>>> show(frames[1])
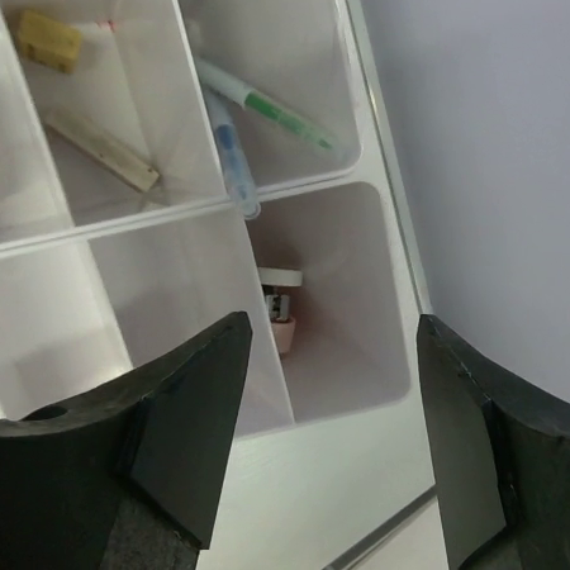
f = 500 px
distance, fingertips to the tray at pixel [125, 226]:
8 cm.
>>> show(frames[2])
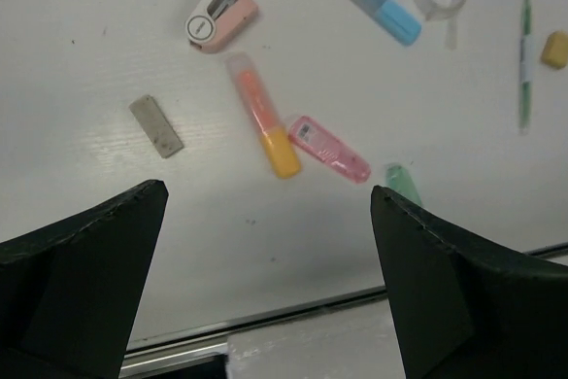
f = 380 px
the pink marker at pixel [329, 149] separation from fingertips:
20 cm.
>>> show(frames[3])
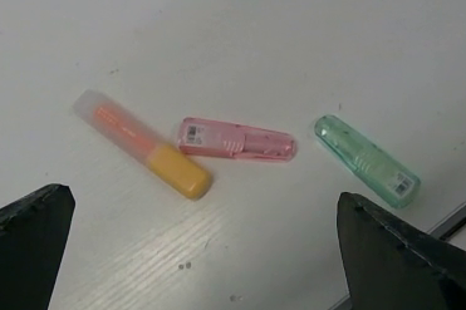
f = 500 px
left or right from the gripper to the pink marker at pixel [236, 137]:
Right.
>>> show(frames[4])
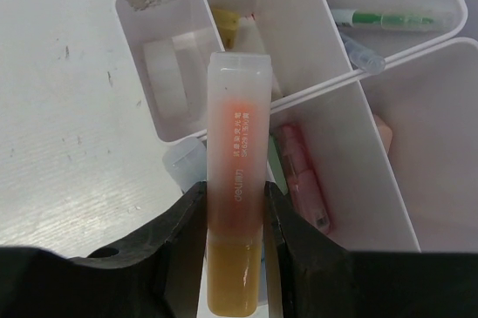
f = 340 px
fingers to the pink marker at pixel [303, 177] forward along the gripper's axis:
6 cm.
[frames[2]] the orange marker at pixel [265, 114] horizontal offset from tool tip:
1 cm to the left.
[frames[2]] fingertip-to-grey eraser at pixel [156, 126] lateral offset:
10 cm to the left.
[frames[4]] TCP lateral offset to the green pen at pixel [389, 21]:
8 cm to the right.
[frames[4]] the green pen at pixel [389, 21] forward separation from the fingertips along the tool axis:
8 cm.
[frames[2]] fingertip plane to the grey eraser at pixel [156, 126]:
14 cm.
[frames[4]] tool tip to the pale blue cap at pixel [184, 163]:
4 cm.
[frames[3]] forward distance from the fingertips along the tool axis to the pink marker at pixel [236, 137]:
15 cm.
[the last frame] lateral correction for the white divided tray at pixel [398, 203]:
Right.
